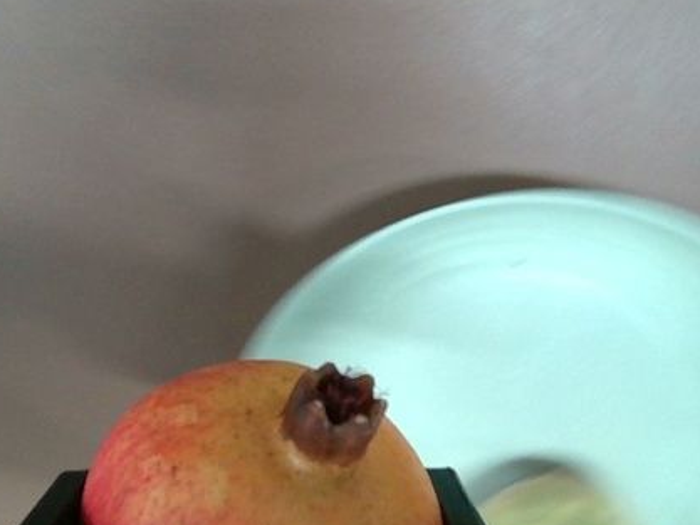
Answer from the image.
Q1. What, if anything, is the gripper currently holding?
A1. The gripper is holding a red and yellow pomegranate.

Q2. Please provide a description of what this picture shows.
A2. A pomegranate is held between two black gripper fingers near a pale turquoise plate on a greyish-brown surface, with a blurry yellowish-green object at the bottom of the plate.

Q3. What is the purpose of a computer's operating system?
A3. An operating system manages a computer's hardware and provides services to the programs that run on it.

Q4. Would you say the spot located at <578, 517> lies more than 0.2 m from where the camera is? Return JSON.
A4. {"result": true}

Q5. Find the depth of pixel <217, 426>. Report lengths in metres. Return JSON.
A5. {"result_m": 0.117}

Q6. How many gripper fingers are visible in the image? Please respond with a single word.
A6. Two

